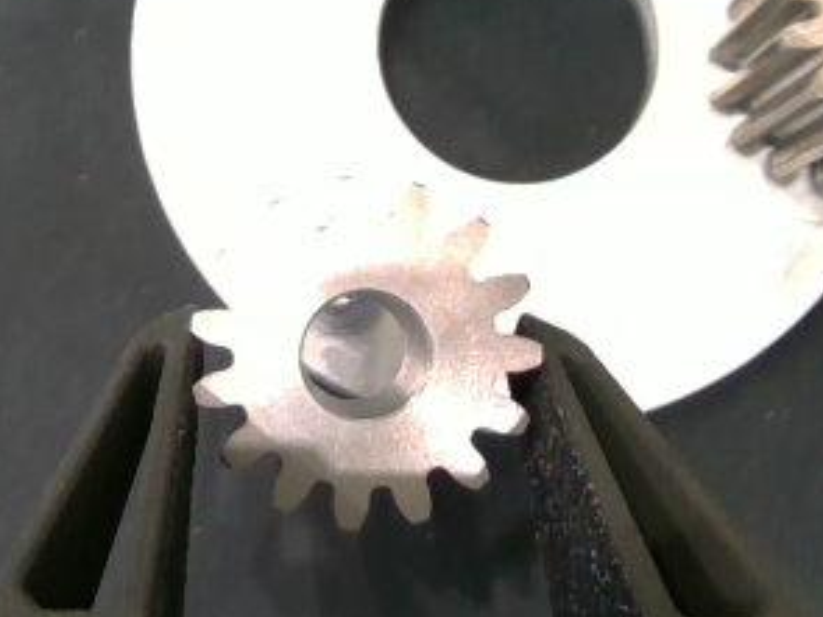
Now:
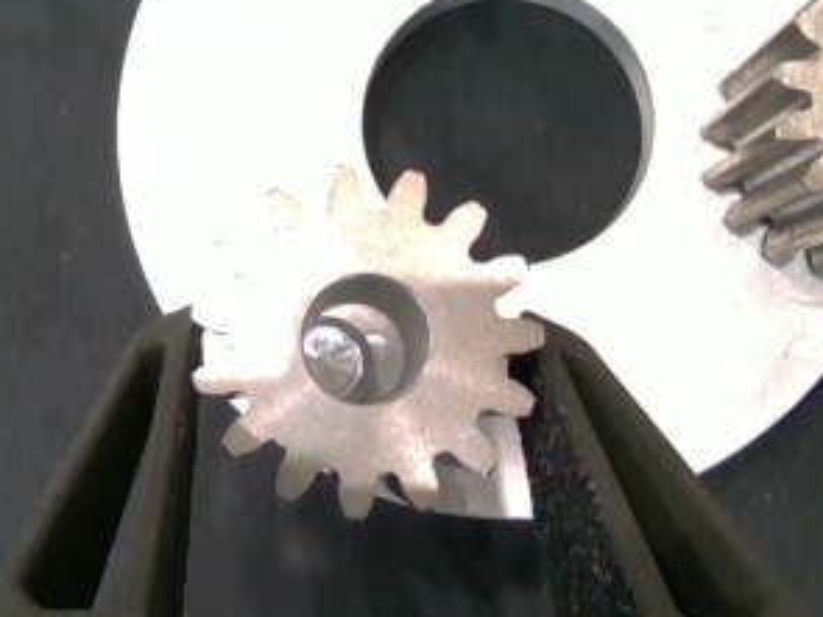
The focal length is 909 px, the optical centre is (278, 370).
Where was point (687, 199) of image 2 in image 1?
[693, 123]
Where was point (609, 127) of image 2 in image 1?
[617, 51]
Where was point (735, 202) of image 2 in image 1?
[740, 122]
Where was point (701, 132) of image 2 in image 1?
[708, 55]
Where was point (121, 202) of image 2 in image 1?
[135, 126]
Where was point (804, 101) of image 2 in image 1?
[811, 11]
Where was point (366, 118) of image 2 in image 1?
[381, 46]
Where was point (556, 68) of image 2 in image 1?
out of view
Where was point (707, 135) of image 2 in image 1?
[713, 57]
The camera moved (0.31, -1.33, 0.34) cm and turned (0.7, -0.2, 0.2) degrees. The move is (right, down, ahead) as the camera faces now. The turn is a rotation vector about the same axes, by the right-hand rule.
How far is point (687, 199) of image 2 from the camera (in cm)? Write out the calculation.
Match in image 1: (693, 123)
Lens distortion: small
Corrected for the turn = (693, 123) rotated by (-0.7, 0.2, -0.2) degrees = (695, 133)
Disparity in y = 133 - 199 = -66 px
Pixels from centre = 133 - 370 = -237 px
Depth = (focal length × move down - pixels from centre × move ahead) / disparity = (909 × (-1.33) - (-237) × 0.34) / (-66) = (-1208.97 - (-80.58)) / (-66) = -1128.39 / (-66) = 17.1 cm
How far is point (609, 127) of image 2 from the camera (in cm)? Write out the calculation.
Match in image 1: (617, 51)
Lens distortion: small
Corrected for the turn = (617, 51) rotated by (-0.7, 0.2, -0.2) degrees = (618, 62)
Disparity in y = 62 - 127 = -65 px
Pixels from centre = 62 - 370 = -308 px
Depth = (focal length × move down - pixels from centre × move ahead) / disparity = (909 × (-1.33) - (-308) × 0.34) / (-65) = (-1208.97 - (-104.72)) / (-65) = -1104.25 / (-65) = 17.0 cm
